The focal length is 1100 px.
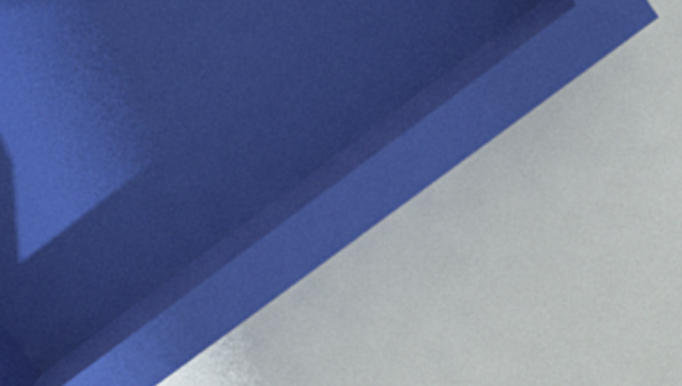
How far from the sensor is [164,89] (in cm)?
14.5

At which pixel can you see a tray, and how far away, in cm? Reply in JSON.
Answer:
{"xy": [139, 98], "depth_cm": 14.5}

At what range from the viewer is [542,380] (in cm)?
15.6

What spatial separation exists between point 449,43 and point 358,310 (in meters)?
0.039

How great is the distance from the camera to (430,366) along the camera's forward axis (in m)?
0.155

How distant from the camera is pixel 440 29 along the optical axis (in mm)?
143

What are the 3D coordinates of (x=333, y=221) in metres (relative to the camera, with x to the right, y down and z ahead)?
(-0.001, 0.003, 0.126)

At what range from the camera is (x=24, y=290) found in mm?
150

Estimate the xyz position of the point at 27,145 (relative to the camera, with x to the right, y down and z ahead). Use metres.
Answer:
(-0.041, -0.006, 0.147)

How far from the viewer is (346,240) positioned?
0.416ft

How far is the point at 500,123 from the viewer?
0.124 metres

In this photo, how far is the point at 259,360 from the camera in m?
0.155
